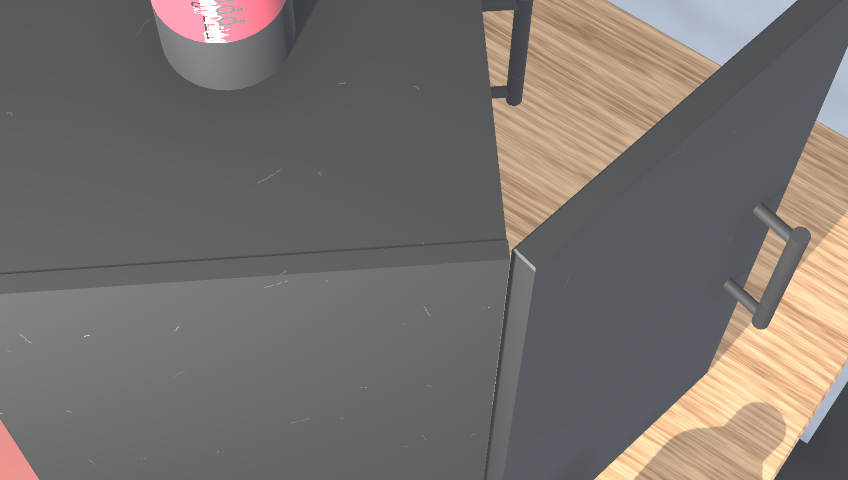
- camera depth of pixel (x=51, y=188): 75.9 centimetres.
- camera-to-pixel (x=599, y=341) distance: 94.0 centimetres.
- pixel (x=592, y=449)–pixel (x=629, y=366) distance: 12.9 centimetres.
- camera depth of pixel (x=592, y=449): 116.5 centimetres.
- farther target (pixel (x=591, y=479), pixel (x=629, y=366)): Pixel (x=591, y=479).
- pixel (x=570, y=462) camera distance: 113.8 centimetres.
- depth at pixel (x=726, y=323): 120.1 centimetres.
